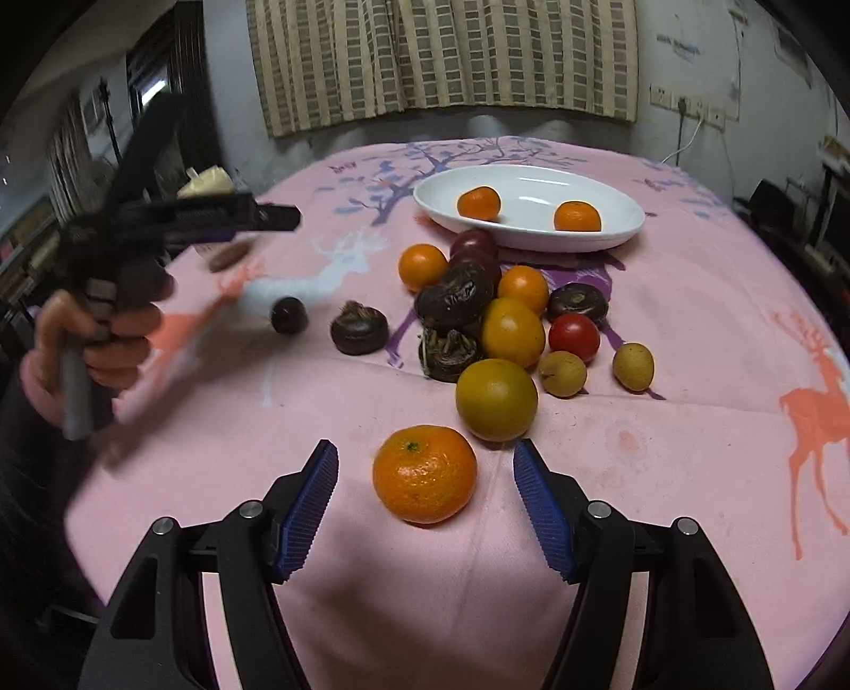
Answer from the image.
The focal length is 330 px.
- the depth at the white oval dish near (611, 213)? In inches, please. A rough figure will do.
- 12 in
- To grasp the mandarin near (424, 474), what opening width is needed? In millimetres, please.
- 42 mm
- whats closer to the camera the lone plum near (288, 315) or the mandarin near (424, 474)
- the mandarin
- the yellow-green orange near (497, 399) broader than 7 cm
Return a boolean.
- false
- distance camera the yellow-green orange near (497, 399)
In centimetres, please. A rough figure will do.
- 14 cm
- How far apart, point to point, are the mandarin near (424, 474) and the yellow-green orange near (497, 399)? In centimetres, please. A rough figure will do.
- 4 cm
